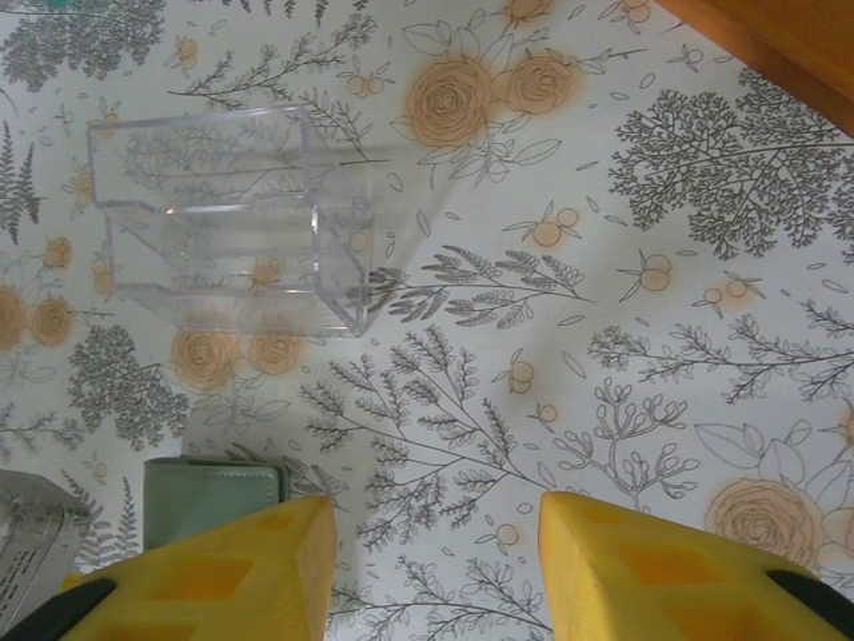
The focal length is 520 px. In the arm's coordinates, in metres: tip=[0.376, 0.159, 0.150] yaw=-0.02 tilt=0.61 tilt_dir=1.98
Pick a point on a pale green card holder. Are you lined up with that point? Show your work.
Pale green card holder: pixel (191, 494)
Going straight down, the gripper lands at: (522, 434)
Gap right in the picture ≈ -0.150 m
Gap up in the picture ≈ -0.028 m
Picture right, in the arm's axes = (cos(yaw), sin(yaw)) = (cos(-0.02), sin(-0.02)) = (1.000, -0.020)
Picture up, in the arm's axes = (-sin(yaw), cos(yaw)) = (0.020, 1.000)
Move = gap right × picture right + gap up × picture up = -0.150 × (1.000, -0.020) + (-0.028) × (0.020, 1.000) = (-0.151, -0.025) m
Goal = tip + move = (0.376, 0.159) + (-0.151, -0.025) = (0.225, 0.134) m
Distance to move = √((-0.151)² + (-0.025)²) = 0.153 m
Lined up (within 0.02 m)? 0.153 ≥ 0.02, so no
